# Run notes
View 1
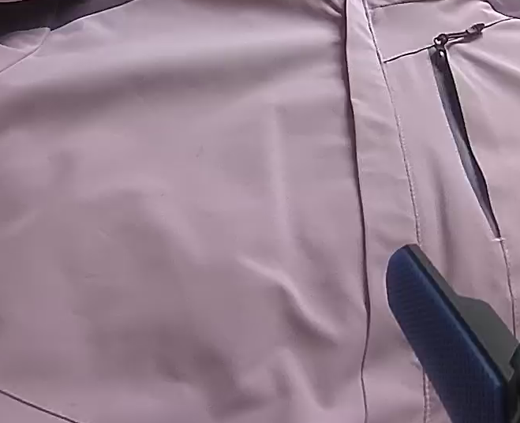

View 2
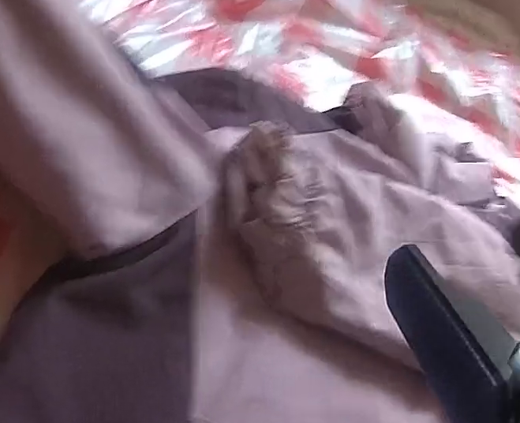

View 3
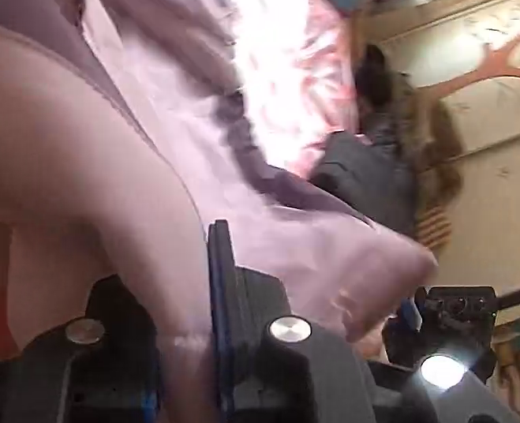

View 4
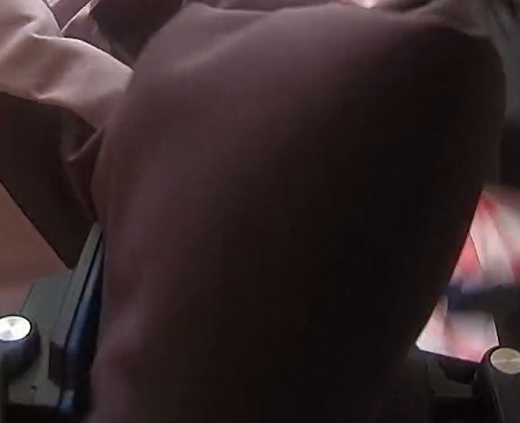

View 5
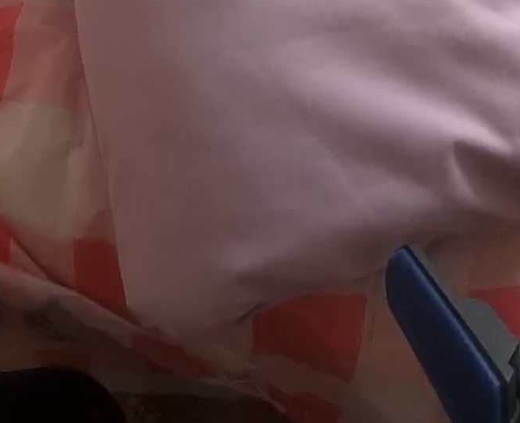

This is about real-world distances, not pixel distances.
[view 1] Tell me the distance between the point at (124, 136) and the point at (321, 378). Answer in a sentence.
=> distance from the point at (124, 136) to the point at (321, 378) is roughly 13.5 centimetres
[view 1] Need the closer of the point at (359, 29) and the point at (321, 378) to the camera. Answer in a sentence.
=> Checking the point at (359, 29) against the point at (321, 378), the one with less depth is the point at (321, 378).
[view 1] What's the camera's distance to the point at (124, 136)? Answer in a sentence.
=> The estimated depth of the point at (124, 136) from the camera is 21.2 centimetres.
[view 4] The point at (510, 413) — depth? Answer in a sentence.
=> Along the camera's viewing axis, the point at (510, 413) is 6.8 centimetres out.
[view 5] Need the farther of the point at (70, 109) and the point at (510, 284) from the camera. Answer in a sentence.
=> Looking at the point at (70, 109) and the point at (510, 284), the one further back is the point at (510, 284).
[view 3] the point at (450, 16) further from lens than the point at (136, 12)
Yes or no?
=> Yes.
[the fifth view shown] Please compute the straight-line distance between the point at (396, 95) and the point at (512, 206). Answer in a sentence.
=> A string stretched from the point at (396, 95) to the point at (512, 206) would measure 6.1 centimetres.
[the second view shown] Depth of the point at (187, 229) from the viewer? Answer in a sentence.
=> The depth at the point at (187, 229) is 26.0 centimetres.
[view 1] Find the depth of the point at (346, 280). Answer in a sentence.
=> Measured from the camera, the point at (346, 280) is 18.7 centimetres away.
